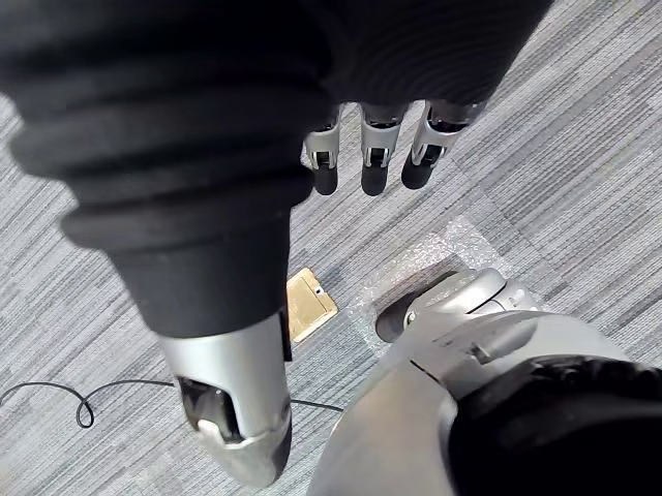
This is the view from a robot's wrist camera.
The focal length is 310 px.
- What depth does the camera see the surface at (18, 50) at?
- 3.9 centimetres
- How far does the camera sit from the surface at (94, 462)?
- 64.9 centimetres
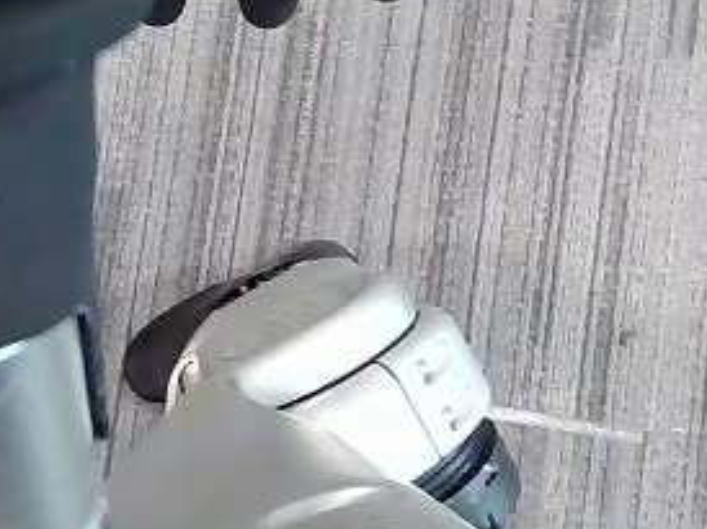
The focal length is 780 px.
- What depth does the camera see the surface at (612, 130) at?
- 59.0 centimetres
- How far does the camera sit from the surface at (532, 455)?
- 58.0 centimetres
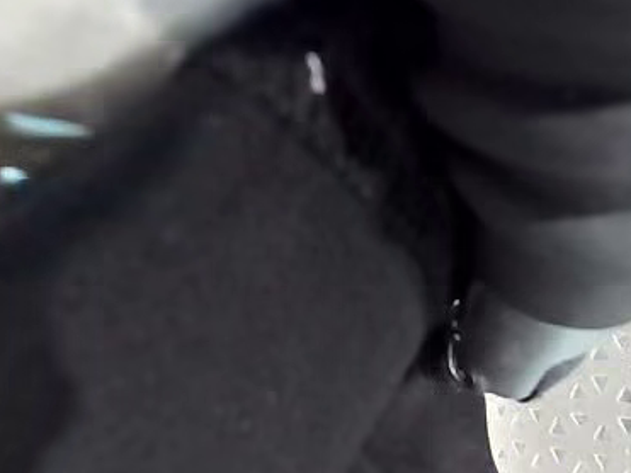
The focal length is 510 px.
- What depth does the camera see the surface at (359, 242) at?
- 7.1 centimetres
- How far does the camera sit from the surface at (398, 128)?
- 7.3 centimetres
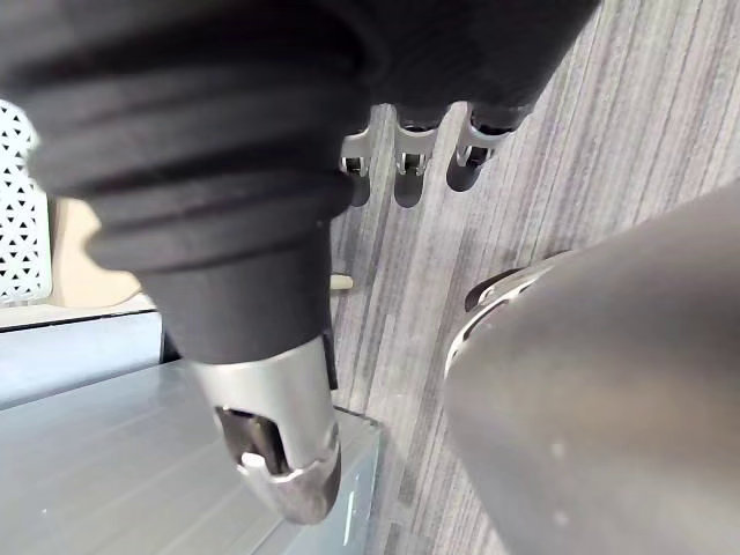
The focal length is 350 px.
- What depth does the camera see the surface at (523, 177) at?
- 50.7 centimetres
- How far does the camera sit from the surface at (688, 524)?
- 6.8 centimetres
